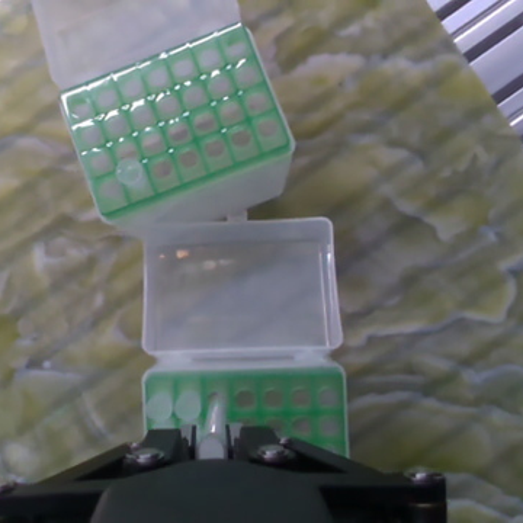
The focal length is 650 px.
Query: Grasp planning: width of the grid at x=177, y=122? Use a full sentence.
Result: The span of the grid at x=177, y=122 from edge to edge is 8 centimetres.
